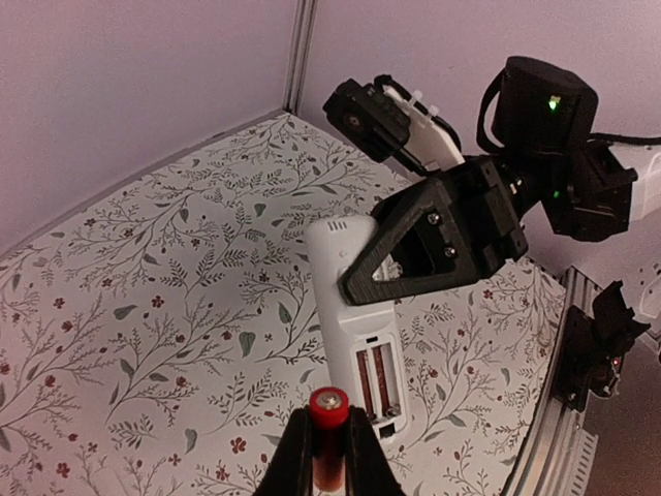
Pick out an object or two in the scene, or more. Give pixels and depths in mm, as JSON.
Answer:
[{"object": "remote control", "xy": [354, 310], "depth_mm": 182}, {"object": "red battery", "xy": [331, 411], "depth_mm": 83}]

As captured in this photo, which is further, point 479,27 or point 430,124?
point 479,27

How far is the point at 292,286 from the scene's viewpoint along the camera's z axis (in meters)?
0.458

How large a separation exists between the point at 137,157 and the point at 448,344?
23.10 inches

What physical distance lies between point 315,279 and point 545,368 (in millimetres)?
447

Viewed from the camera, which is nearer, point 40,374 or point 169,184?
point 40,374

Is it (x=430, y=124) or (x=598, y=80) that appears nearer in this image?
(x=430, y=124)

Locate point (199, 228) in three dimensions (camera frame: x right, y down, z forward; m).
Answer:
(-0.187, -0.020, 0.493)

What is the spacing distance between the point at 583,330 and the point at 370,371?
1.671ft

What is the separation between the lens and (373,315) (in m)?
0.185

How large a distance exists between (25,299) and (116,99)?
32.6 centimetres

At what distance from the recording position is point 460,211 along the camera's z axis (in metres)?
0.189

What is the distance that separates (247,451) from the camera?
1.015ft

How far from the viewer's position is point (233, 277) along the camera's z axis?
0.450 m

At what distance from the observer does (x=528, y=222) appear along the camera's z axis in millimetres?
624

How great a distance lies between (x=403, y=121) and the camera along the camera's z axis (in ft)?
0.663

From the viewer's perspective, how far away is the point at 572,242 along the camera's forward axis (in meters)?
0.583

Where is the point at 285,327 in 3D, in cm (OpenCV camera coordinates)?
(-5.1, 10.2, 41.7)
